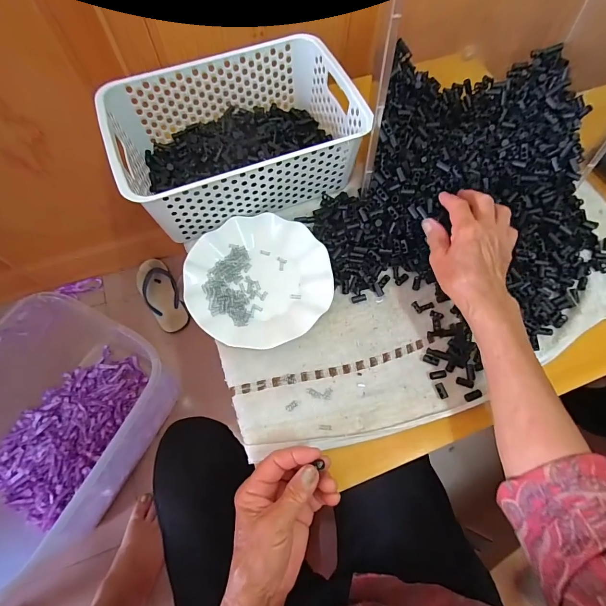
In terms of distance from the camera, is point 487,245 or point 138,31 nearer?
point 487,245

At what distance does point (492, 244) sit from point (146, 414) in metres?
0.81

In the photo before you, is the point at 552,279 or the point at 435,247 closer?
the point at 435,247

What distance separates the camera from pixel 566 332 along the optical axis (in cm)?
42.4

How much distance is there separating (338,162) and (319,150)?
0.141ft

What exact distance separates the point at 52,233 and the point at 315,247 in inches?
28.56

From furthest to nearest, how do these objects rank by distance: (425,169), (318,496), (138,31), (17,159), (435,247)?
(17,159) → (138,31) → (425,169) → (435,247) → (318,496)

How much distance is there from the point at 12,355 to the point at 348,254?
3.134ft

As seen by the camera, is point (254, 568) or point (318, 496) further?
point (318, 496)

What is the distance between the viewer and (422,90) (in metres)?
0.46

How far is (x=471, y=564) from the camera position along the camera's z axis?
16.24 inches

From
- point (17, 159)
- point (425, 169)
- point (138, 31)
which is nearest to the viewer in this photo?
point (425, 169)

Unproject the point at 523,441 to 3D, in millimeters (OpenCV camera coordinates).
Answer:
(203, 127, 315)

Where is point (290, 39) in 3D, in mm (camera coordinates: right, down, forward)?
(-18, -365, 475)

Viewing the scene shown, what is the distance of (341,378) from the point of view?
1.346 ft

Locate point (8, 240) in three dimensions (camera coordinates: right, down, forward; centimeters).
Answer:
(-67.1, -14.3, 77.9)

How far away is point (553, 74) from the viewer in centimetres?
45.2

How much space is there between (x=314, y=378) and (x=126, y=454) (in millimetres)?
613

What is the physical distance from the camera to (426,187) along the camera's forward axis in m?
0.44

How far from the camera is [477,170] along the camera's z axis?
1.429 feet

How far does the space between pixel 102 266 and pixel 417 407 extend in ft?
2.99

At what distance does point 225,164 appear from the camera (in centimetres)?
42.0

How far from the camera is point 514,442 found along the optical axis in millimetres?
324
